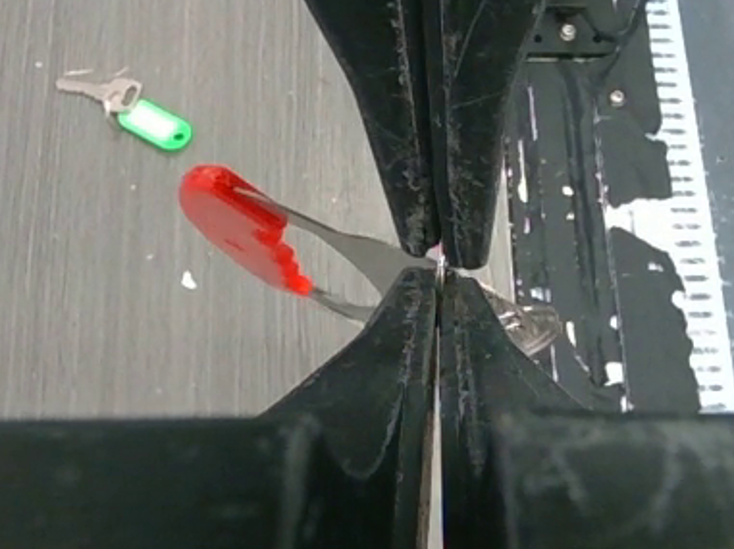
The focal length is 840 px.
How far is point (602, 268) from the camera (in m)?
0.507
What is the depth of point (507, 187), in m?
0.524
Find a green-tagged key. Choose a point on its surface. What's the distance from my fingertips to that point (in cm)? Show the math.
Where the fingertips would meet: pixel (432, 288), depth ≈ 14.9 cm
Green-tagged key: pixel (149, 120), depth ≈ 50.7 cm
Forward = object depth - fingertip depth = 50.7 - 14.9 = 35.8 cm
Right of the fingertips ≈ -17.9 cm
Down from the fingertips ≈ -5.9 cm
Distance = √(forward² + right² + down²) = √(35.8² + (-17.9)² + (-5.9)²) = 40.5 cm
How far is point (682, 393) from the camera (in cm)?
48.6
